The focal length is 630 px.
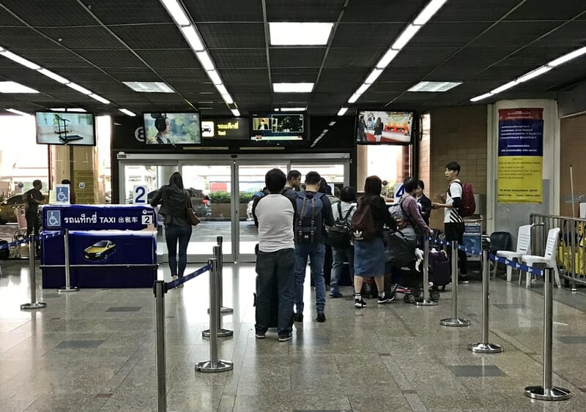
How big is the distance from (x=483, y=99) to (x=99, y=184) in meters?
8.36

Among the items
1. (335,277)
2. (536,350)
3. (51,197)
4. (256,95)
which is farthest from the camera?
(51,197)

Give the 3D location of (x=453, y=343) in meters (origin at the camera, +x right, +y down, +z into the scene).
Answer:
(1.54, 1.32, 6.03)

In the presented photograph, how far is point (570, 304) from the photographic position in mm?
8203

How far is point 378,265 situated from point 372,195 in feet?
2.81

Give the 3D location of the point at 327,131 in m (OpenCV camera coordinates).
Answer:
(0.76, -1.66, 13.95)

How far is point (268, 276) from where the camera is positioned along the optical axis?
5992mm

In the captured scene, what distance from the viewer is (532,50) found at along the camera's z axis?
788cm

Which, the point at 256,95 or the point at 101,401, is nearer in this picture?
the point at 101,401

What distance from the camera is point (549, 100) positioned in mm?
11594

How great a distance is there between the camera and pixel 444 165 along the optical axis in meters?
12.8

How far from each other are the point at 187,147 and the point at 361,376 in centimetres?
965

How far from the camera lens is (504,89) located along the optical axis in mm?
10656

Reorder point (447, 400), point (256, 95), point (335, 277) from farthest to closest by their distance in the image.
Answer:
point (256, 95)
point (335, 277)
point (447, 400)

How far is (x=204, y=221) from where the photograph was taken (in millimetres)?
13922

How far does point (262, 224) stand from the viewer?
6031mm

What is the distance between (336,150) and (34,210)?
663 centimetres

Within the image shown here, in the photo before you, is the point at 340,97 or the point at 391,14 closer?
the point at 391,14

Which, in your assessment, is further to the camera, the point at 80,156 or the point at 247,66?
the point at 80,156

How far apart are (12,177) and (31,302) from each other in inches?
290

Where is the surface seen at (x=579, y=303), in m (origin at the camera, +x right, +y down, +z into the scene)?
(3.77, 1.28, 8.27)

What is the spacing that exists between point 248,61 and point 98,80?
273 cm

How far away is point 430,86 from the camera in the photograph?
1045 cm
